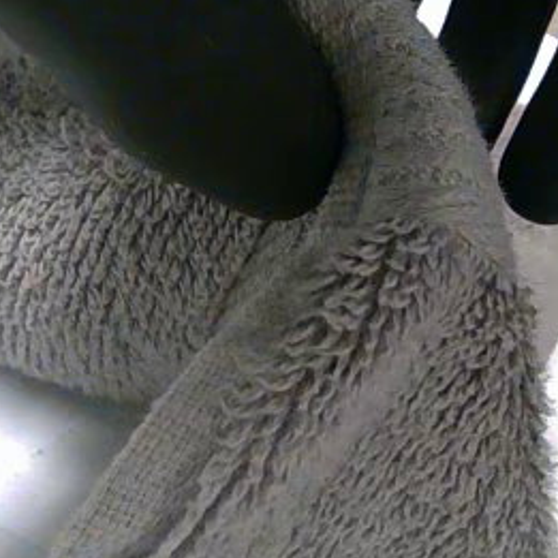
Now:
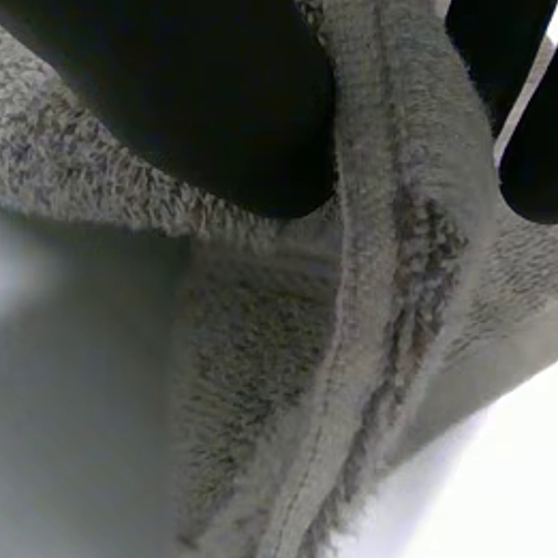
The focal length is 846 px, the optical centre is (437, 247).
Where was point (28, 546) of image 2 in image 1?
out of view
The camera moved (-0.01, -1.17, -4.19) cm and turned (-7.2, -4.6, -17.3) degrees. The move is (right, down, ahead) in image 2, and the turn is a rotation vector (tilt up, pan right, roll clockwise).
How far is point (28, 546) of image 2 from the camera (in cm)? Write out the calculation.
Same point in image 1: out of view, so can't triangulate
Estimated depth ≈ 15.8 cm
